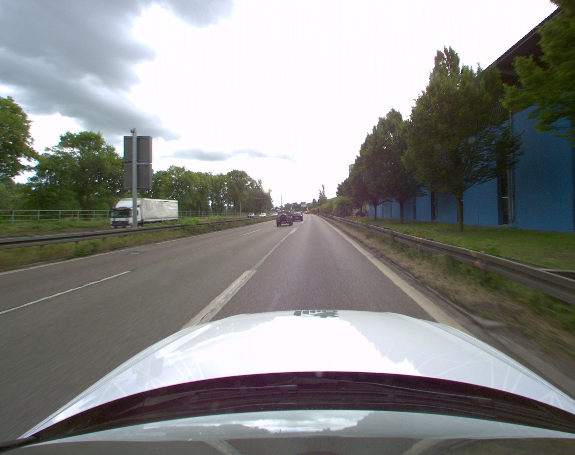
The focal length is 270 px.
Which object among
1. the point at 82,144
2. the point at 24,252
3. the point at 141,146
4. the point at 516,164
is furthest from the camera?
the point at 82,144

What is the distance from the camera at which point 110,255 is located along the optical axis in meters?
11.3

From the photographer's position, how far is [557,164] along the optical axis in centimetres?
1521

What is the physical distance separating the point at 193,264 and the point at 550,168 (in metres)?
21.6

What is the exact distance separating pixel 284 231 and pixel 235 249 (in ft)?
32.4

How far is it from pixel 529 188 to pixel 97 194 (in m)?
47.5

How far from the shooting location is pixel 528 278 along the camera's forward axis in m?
3.42

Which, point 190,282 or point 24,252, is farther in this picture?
point 24,252

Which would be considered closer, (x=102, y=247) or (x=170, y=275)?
(x=170, y=275)

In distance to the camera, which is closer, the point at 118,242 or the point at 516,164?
the point at 118,242

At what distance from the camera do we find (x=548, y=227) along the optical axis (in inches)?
637

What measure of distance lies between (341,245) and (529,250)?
21.9 ft

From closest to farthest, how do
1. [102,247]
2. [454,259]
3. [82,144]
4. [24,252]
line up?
[454,259]
[24,252]
[102,247]
[82,144]

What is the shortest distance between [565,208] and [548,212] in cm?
126

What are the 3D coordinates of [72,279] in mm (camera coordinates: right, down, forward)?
(-5101, 1192, 7086)

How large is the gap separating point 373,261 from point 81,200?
44.0 m

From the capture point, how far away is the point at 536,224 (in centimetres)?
1718

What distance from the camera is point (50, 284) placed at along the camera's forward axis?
662 cm

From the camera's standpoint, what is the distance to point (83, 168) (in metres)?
38.5

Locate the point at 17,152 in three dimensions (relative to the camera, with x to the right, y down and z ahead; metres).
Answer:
(-26.85, -7.54, 29.26)

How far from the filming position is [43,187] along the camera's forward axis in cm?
3234

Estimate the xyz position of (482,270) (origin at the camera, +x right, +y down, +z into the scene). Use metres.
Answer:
(3.47, 0.75, 4.54)

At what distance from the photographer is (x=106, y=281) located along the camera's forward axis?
6.64 meters
